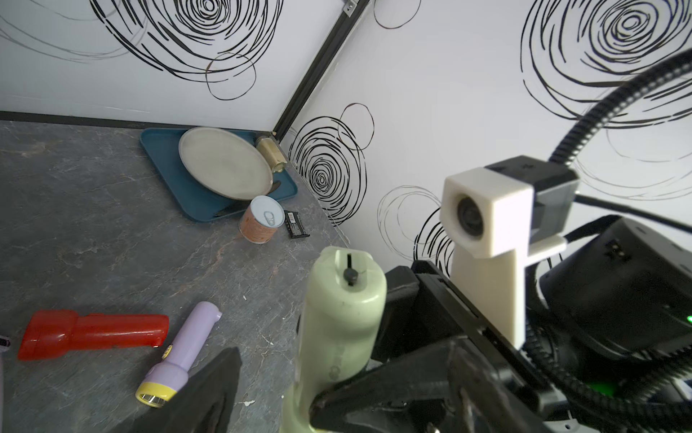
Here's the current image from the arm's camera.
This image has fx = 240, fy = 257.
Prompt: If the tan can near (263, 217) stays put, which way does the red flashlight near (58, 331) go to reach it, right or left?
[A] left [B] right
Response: B

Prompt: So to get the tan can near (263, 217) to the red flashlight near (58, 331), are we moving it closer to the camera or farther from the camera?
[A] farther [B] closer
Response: B

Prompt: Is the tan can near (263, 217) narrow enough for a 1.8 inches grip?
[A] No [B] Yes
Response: A

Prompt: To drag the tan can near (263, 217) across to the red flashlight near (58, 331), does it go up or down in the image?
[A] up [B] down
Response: B

